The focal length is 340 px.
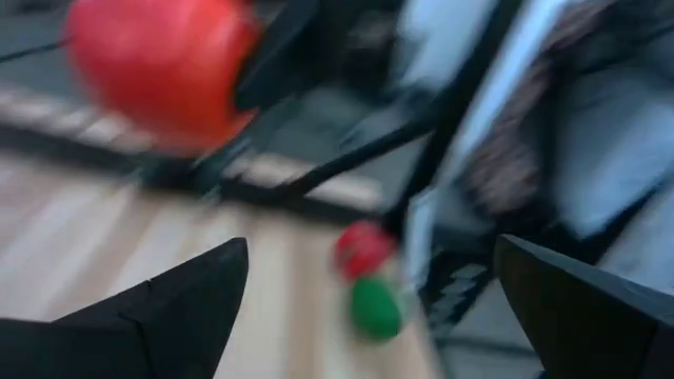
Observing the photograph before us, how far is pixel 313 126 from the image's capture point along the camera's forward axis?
11.130ft

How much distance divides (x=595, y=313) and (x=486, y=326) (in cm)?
197.3

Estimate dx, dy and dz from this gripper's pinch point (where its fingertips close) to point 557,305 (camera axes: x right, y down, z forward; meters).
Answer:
(0.040, 0.007, -0.031)

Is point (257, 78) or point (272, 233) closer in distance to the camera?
point (257, 78)

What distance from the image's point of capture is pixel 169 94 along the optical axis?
4.93 inches

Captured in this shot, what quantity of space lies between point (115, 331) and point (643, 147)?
2.250m

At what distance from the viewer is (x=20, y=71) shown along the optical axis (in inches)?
93.17

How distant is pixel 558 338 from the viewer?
79 mm

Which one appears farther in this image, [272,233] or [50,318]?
[272,233]

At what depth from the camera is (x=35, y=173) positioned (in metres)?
0.449

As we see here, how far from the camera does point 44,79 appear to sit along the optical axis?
2.377 meters

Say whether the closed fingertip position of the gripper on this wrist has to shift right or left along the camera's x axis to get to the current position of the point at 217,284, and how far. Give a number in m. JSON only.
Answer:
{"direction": "left", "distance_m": 0.041}

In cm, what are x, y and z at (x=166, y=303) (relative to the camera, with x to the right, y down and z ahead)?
(-3.4, 2.2, 6.6)

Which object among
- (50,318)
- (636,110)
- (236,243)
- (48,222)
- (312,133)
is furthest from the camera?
(312,133)

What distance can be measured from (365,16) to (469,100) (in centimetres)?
33.9

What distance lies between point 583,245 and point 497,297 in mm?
561

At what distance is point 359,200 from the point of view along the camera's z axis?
0.666m

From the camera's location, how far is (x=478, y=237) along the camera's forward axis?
682mm

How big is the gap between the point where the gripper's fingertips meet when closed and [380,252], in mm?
386

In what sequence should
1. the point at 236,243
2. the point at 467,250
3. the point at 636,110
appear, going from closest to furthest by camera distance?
the point at 236,243, the point at 467,250, the point at 636,110

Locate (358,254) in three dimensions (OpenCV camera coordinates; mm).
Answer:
(25, 83, 463)

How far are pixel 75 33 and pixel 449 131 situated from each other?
1.504 ft

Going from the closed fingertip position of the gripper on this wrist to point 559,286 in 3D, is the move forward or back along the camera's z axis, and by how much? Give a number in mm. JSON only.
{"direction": "back", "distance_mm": 32}

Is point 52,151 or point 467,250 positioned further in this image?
point 467,250

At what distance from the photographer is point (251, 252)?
1.519 feet

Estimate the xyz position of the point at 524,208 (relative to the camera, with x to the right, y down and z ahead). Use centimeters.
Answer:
(33.6, 2.9, 61.8)

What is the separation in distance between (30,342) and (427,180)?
534mm
